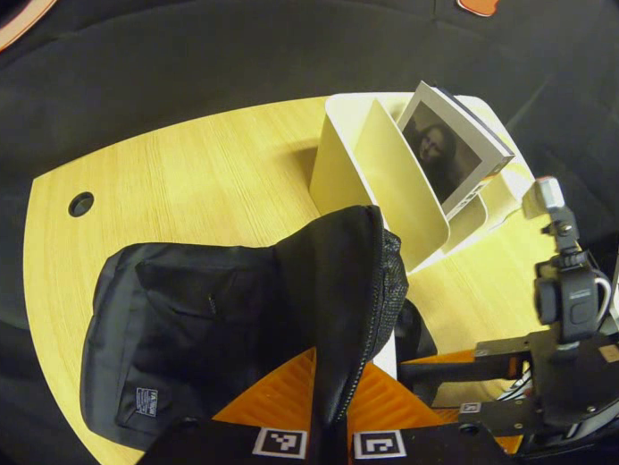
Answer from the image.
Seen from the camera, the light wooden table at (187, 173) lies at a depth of four hundred eighty-four millimetres.
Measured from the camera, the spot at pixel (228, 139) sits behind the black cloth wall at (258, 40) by one hundred thirty-five millimetres.
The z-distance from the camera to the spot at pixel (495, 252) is four hundred eighty-seven millimetres.
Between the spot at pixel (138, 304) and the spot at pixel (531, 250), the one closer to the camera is the spot at pixel (138, 304).
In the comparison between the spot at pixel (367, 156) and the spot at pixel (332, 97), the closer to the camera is the spot at pixel (332, 97).
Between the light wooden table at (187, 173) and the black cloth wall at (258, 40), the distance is three hundred eleven millimetres.
